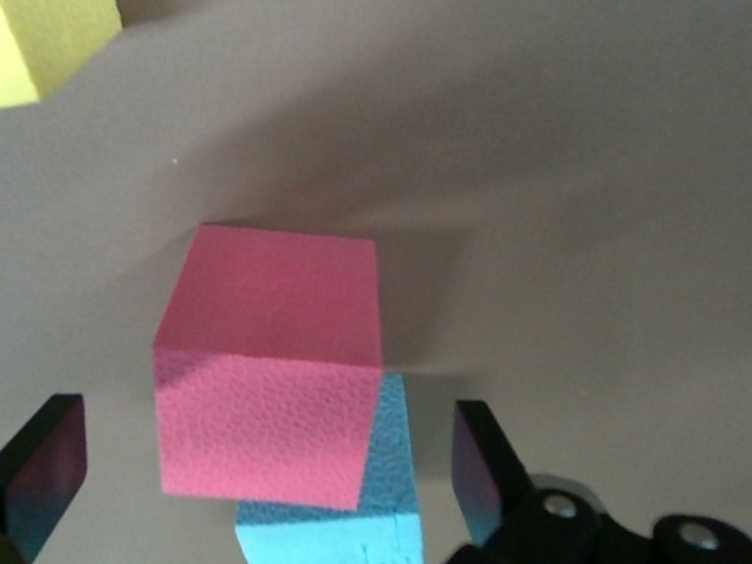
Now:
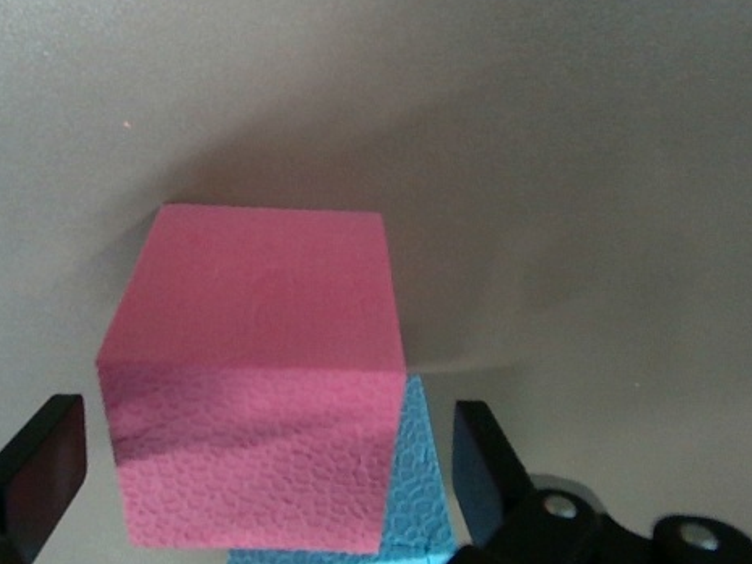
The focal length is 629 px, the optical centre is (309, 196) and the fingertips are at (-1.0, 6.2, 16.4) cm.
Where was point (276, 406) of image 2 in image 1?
[283, 388]
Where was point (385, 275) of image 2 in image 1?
[373, 292]
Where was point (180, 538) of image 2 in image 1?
[202, 488]
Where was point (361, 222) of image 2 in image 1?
[357, 247]
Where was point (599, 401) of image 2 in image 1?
[552, 400]
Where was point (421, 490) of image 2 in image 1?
[394, 465]
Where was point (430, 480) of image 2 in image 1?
[403, 458]
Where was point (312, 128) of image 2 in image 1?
[322, 171]
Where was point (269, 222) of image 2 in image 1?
[283, 244]
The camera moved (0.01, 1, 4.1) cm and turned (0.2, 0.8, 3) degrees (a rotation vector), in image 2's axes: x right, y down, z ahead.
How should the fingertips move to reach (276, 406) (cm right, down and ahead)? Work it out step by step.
In image 1: (283, 388)
Lens distortion: small
Without the rotation = (283, 388) rotated by (-0.2, -0.8, -3) degrees = (284, 392)
Parallax in y = 392 - 406 = -14 px
Pixels from centre = 392 - 196 = 196 px
Depth = (focal length * move down - pixels from centre * move ahead) / parallax = (629 * 1 - 196 * 4.1) / (-14) = (629 - 803.6) / (-14) = -174.6 / (-14) = 12.5 cm
Right of the camera = (x - centre x) * depth / focal length = (276 - 309) * 12.5 / 629 = -0.7 cm
Down from the camera = (y - centre y) * depth / focal length = (406 - 196) * 12.5 / 629 = 4.2 cm
Offset = (right, down, depth) - fingertips = (-0.7, 4.2, 12.5) - (-1.0, 6.2, 16.4) = (0.3, -2.0, -3.9) cm
Between the fingers? no
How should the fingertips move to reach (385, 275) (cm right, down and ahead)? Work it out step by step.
In image 1: (373, 292)
Lens distortion: small
Without the rotation = (373, 292) rotated by (-0.2, -0.8, -3) degrees = (369, 291)
Parallax in x = 369 - 385 = -16 px
Pixels from centre = 369 - 309 = 60 px
Depth = (focal length * move right - pixels from centre * move ahead) / parallax = (629 * 0.01 - 60 * 4.1) / (-16) = (6.29 - 246) / (-16) = -239.71 / (-16) = 15.0 cm
Right of the camera = (x - centre x) * depth / focal length = (385 - 309) * 15.0 / 629 = 1.8 cm
Down from the camera = (y - centre y) * depth / focal length = (275 - 196) * 15.0 / 629 = 1.9 cm
Offset = (right, down, depth) - fingertips = (1.8, 1.9, 15.0) - (-1.0, 6.2, 16.4) = (2.8, -4.3, -1.4) cm
Between the fingers? no
